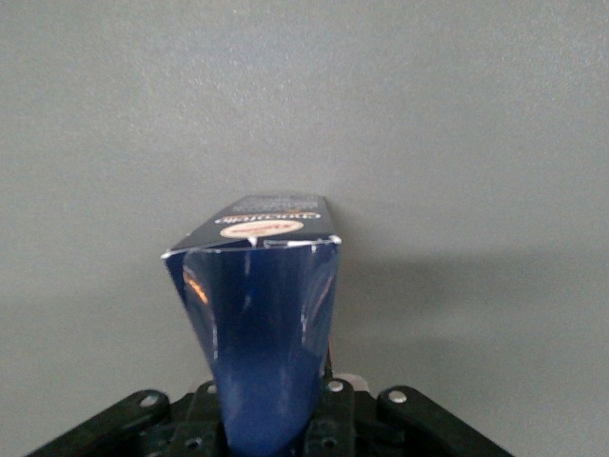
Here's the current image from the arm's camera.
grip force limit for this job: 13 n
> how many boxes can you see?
there is one box.
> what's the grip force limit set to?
13 n
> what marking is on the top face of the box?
a pale oval and some lettering
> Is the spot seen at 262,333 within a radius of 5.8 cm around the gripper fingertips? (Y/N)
N
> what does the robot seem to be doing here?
it seems to be gripping or picking up a blue box.
